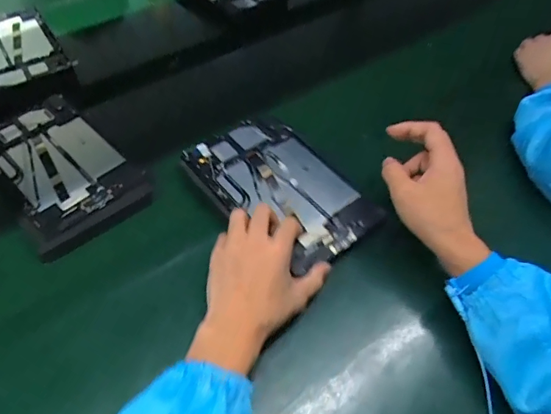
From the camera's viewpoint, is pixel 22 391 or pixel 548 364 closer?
pixel 548 364

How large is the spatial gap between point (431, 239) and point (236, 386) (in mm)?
247

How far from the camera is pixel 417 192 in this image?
1.484 feet

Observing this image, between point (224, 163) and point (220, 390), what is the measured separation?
1.001ft

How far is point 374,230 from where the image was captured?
514mm

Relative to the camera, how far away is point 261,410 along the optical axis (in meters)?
0.405

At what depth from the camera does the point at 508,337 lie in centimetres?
40.8

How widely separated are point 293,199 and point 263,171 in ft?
0.181

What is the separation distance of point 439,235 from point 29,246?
453 mm

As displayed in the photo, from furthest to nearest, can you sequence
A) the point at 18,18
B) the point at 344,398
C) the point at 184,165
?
the point at 18,18, the point at 184,165, the point at 344,398

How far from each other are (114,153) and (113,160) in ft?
0.049

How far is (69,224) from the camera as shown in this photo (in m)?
0.501

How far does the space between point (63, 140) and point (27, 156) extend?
0.052m

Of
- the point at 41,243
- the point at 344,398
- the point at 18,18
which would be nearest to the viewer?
the point at 344,398

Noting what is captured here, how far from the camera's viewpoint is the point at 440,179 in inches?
17.57

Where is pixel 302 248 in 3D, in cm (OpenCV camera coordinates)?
(3.1, 4.8, 48.9)

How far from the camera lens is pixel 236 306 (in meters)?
0.393

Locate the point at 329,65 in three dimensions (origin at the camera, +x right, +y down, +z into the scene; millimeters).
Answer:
(120, -318, 988)

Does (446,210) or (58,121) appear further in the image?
(58,121)

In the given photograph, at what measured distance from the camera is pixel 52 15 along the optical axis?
970 millimetres

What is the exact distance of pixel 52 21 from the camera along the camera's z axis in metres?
0.977

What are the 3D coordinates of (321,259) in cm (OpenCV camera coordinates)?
(5.1, 6.0, 48.2)
